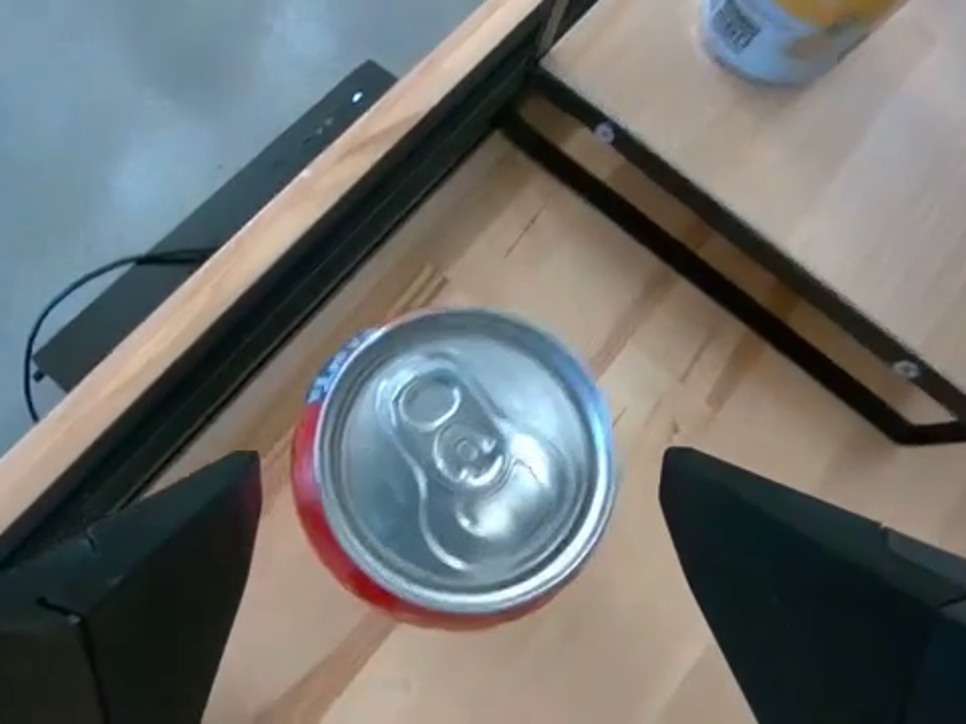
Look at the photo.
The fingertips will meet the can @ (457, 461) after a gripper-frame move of 0.1 cm left, 0.1 cm up and 0.5 cm forward.
